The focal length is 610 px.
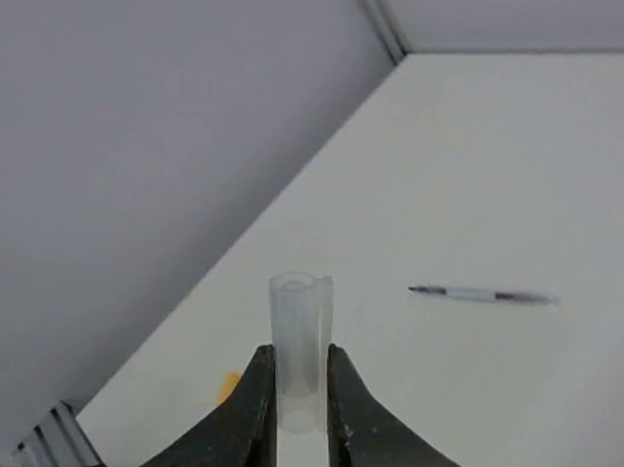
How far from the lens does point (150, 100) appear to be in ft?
2.589

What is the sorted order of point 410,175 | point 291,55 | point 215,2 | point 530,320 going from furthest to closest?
1. point 291,55
2. point 215,2
3. point 410,175
4. point 530,320

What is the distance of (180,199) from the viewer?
840mm

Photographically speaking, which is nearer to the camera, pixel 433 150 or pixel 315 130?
pixel 433 150

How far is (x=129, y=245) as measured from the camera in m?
0.812

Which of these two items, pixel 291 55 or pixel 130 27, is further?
pixel 291 55

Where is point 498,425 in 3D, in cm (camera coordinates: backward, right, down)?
(-45.5, 14.2, 14.6)

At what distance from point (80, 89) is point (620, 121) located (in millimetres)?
595

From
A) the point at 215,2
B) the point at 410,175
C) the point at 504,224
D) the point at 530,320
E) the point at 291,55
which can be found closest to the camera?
the point at 530,320

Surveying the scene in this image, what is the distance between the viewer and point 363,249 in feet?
2.241

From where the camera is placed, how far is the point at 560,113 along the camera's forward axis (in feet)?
2.191

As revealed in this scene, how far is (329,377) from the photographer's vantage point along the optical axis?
12.4 centimetres

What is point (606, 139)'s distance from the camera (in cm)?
60.3

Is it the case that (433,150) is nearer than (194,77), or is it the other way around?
(433,150)

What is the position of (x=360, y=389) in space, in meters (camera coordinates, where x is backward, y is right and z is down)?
(-0.113, 0.009, 0.029)

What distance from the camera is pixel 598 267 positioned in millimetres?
506

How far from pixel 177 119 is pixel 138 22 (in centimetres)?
12.5

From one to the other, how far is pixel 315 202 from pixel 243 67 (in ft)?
0.711

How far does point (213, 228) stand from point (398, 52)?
40.4 cm

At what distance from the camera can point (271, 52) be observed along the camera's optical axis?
2.864 ft

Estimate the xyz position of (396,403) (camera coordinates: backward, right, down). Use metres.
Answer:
(-0.517, 0.073, 0.147)

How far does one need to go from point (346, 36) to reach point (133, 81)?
33.9 cm

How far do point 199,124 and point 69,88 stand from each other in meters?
0.172
